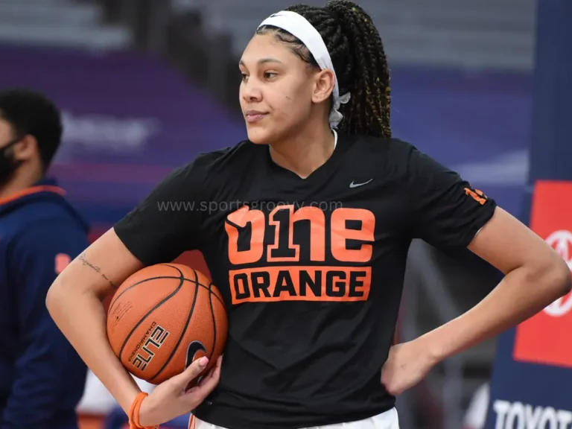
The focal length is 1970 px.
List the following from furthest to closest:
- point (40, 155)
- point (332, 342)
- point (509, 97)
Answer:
point (509, 97), point (40, 155), point (332, 342)

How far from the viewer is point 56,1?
62.3 feet

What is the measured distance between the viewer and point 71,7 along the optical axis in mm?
18872

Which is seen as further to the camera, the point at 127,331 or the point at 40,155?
the point at 40,155

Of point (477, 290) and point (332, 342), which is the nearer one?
point (332, 342)

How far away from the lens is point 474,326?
5.19 meters

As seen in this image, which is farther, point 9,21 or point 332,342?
point 9,21

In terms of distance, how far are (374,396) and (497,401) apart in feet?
8.45

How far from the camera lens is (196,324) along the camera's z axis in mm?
5047

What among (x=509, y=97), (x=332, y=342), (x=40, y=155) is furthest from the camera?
(x=509, y=97)

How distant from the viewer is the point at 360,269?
500 cm

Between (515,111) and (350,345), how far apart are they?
1431 centimetres

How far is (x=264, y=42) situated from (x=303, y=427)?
1.01 m

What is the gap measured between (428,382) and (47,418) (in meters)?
7.35

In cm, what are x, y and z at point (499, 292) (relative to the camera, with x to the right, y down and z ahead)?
(56, 20, 519)

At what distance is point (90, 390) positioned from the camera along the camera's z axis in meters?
12.8

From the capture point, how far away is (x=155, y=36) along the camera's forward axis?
1843 cm

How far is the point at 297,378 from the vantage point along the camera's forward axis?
4872 mm

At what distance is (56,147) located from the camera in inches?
344

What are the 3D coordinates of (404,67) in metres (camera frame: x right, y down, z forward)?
(1.16, -1.44, 19.29)

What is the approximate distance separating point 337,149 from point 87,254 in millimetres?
729

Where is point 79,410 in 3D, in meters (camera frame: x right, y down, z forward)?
(-1.35, 1.27, 12.82)

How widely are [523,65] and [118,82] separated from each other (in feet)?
14.7
